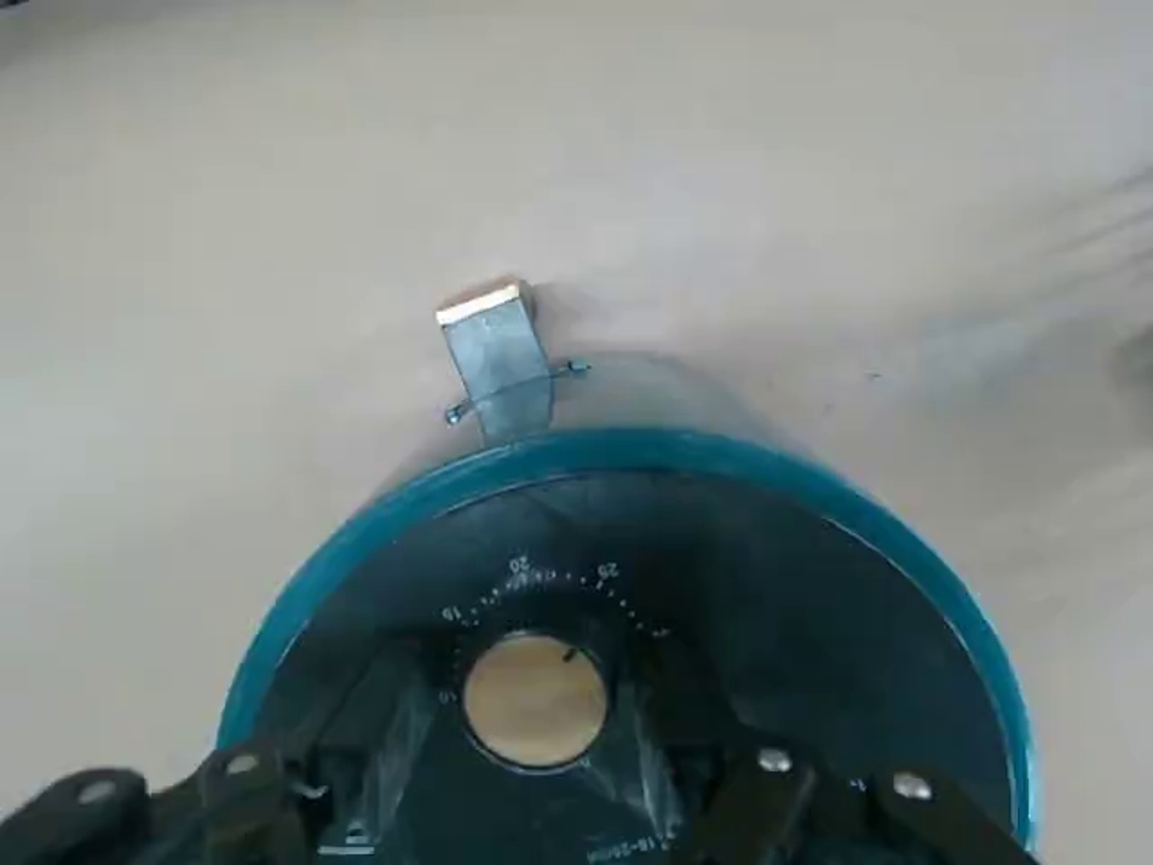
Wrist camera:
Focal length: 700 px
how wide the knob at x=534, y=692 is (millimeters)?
The knob at x=534, y=692 has a width of 30 millimeters.
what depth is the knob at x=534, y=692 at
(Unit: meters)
The knob at x=534, y=692 lies at roughly 0.144 meters from the camera.
